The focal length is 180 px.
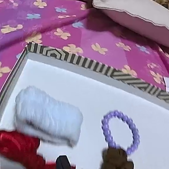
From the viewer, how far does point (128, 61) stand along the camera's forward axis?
42.8 cm

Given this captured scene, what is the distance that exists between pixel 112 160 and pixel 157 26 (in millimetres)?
384

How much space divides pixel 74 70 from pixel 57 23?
0.528ft

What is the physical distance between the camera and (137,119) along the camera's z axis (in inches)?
11.79

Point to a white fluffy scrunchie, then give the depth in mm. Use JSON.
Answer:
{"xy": [49, 119], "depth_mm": 190}

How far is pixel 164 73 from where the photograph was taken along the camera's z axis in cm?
46.7

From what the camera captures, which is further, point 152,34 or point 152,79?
point 152,34

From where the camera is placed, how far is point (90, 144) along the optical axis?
9.18 inches

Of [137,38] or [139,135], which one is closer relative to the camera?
[139,135]

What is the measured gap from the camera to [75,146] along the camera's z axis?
223 millimetres

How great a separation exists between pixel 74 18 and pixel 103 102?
269 millimetres

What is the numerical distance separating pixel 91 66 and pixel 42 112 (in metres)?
0.145

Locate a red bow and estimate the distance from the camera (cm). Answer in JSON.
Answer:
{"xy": [25, 152], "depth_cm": 17.1}

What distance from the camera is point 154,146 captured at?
0.276 m

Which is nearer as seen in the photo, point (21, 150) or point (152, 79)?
point (21, 150)

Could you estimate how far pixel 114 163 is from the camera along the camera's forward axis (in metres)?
0.204

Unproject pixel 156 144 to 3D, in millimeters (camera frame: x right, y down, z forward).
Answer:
(125, 91, 280)

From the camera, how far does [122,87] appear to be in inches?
12.96

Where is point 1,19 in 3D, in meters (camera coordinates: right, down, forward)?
(-0.181, -0.158, 0.381)

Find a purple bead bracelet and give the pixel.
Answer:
(119, 130)
